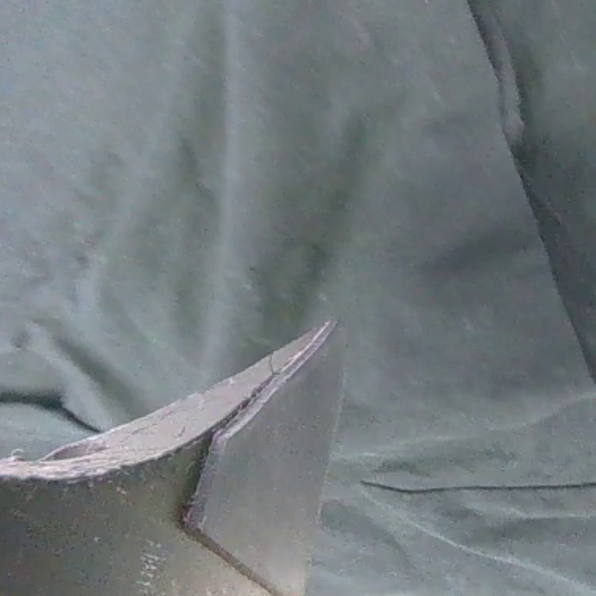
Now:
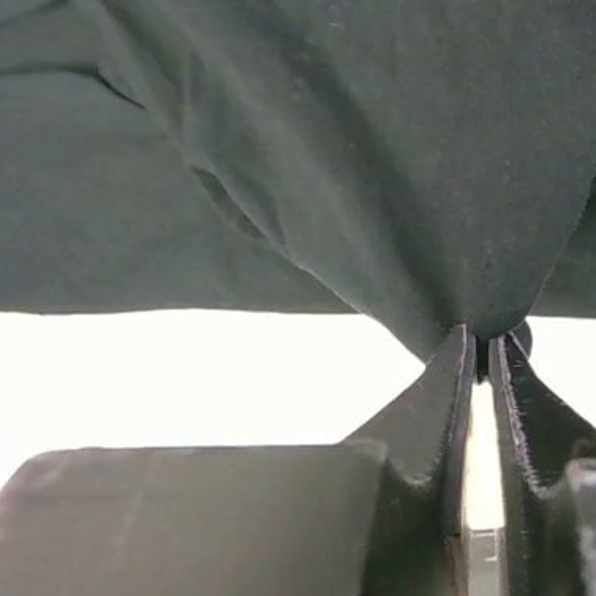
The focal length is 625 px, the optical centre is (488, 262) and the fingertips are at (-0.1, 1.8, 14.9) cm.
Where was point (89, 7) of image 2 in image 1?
[56, 361]
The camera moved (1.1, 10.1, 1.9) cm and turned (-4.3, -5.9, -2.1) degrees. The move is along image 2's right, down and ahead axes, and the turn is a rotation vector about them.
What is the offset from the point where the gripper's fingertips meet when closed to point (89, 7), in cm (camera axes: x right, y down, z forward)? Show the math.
In image 1: (56, 361)
Lens distortion: small
Without the rotation = (56, 361) rotated by (4.3, 5.9, 2.1) degrees = (146, 295)
Disparity in y = 295 - 7 = 288 px
Pixels from centre = 295 - 262 = 33 px
Depth = (focal length * move down - pixels from centre * move ahead) / disparity = (625 * 10.1 - 33 * 1.9) / 288 = (6312.5 - 62.7) / 288 = 6249.8 / 288 = 21.7 cm
Right of the camera ≈ -14.1 cm
Down from the camera ≈ -9.0 cm
Offset = (right, down, depth) - fingertips = (-14.1, -9.0, 21.7) - (-0.1, 1.8, 14.9) = (-14.0, -10.8, 6.8) cm
Between the fingers? no
